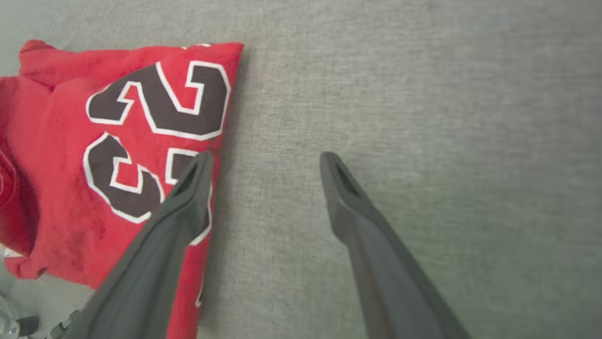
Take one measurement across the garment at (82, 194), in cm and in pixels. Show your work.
Physical size ≈ 15.4 cm
Edges: (71, 281), (103, 50)
Apparent size = √((103 - 71)² + (281 - 50)²) = 233 px
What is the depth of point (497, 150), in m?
0.10
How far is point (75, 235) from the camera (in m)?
0.15
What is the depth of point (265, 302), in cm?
12.9
